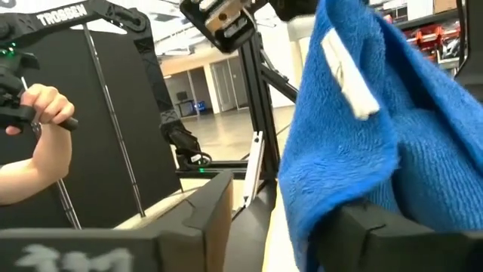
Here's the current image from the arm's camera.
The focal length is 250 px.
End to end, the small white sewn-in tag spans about 0.035 m.
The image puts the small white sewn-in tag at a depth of 0.089 m.
